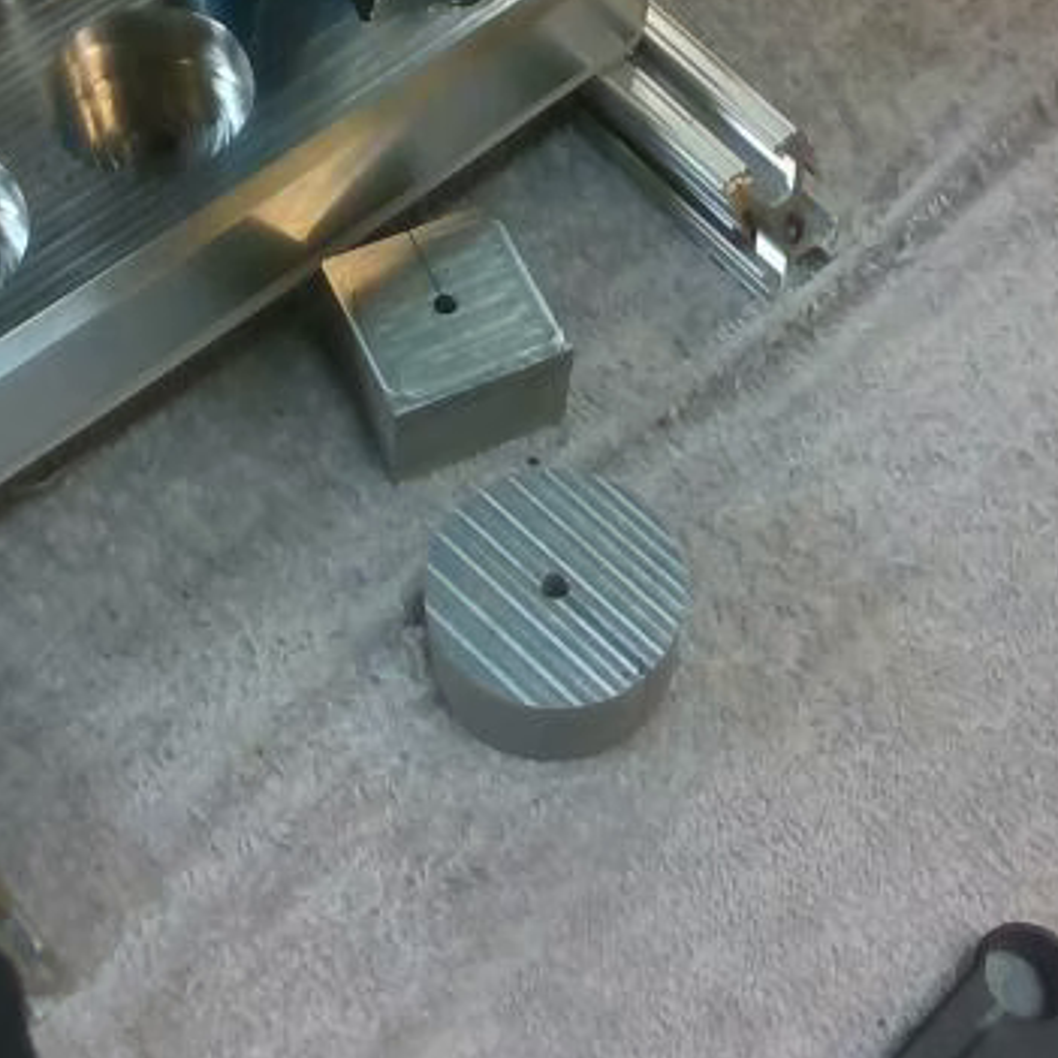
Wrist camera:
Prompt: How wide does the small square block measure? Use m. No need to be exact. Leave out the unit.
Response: 0.04

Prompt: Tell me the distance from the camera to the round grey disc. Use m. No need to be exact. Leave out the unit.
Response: 0.34

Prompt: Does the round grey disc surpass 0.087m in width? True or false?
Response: False.

